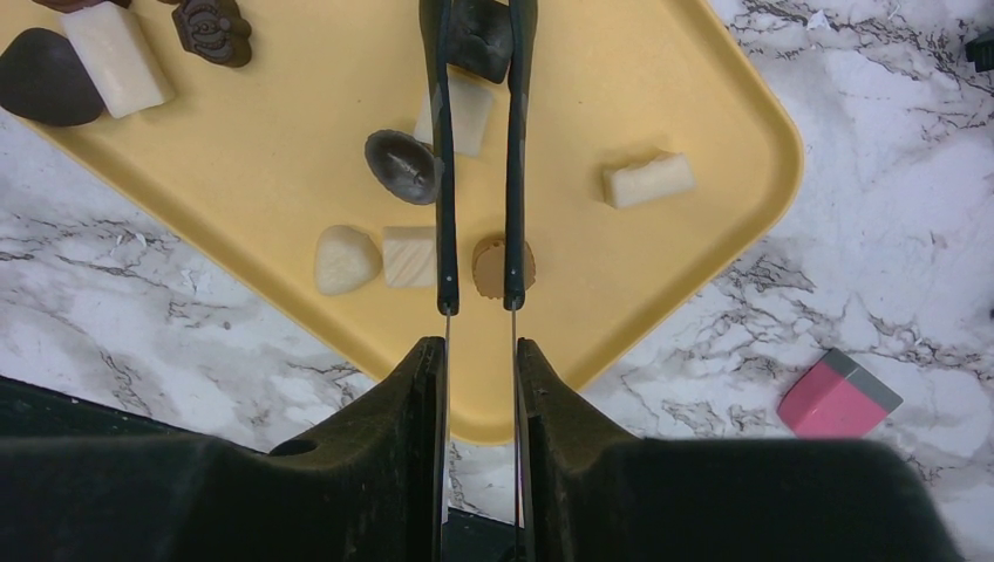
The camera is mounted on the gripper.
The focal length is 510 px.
[request] If I crop the image to keep only what lies right of the gripper, will the pink eraser still be in the crop?
1: no
2: yes
[reply] 2
[request] Which way should the camera turn, right or left, for the pink eraser to still be visible after whatever is at the centre of the current view has left the frame?
1: left
2: right
[reply] 2
